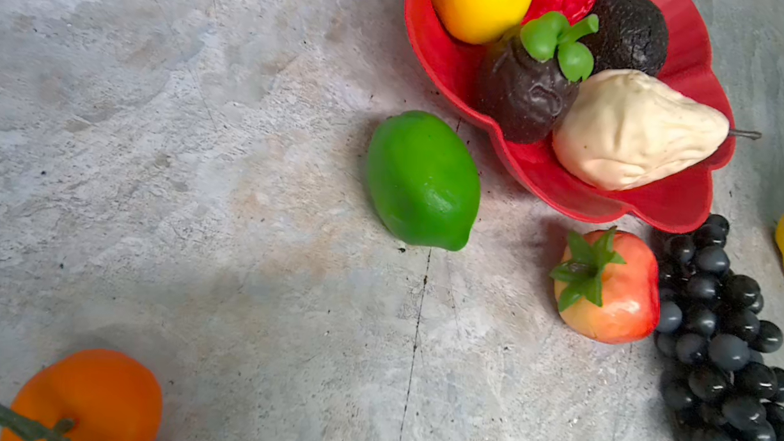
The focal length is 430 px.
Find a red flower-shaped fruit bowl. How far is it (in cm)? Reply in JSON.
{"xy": [671, 203], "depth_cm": 26.0}
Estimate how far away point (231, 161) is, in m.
0.20
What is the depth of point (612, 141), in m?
0.24
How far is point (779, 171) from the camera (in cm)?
40.8
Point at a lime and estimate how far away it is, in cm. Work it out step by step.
Pixel: (423, 182)
Opposite edges: (366, 170), (479, 187)
Apparent size = √((479 - 366)² + (187 - 170)²) = 114 px
Actual size ≈ 5.3 cm
Distance from the camera = focal length × actual size / apparent size = 430 × 5.3 / 114 = 20.0 cm
